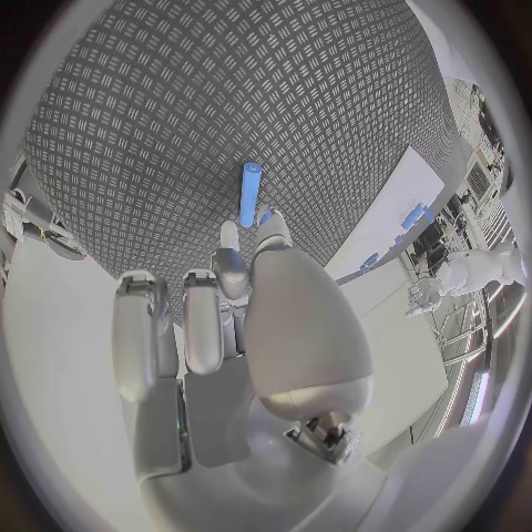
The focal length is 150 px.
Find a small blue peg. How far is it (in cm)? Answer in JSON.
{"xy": [252, 194], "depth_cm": 11.8}
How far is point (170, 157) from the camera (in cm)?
8.4
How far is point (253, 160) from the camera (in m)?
0.11
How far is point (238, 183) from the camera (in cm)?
12.2
